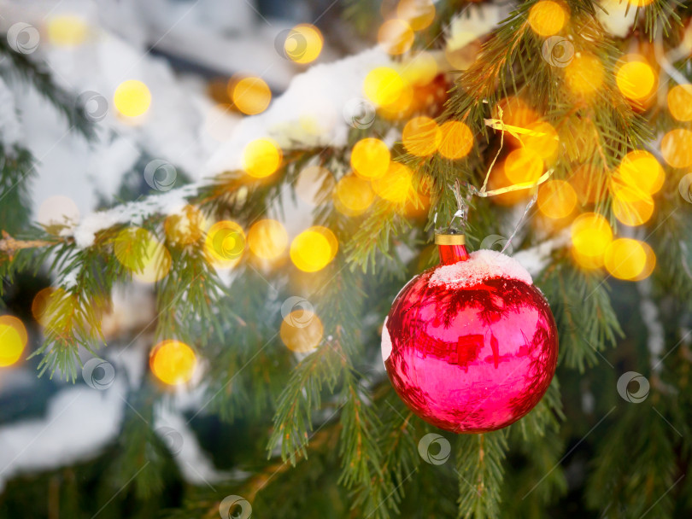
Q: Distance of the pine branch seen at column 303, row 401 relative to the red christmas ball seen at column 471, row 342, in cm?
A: 8.9
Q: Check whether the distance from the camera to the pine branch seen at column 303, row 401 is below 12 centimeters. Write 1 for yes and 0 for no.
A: 0
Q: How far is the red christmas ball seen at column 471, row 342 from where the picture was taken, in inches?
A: 7.3
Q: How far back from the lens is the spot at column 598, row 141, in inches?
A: 7.7
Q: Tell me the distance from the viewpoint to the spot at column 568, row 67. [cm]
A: 19.7
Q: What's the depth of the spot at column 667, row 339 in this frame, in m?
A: 0.356
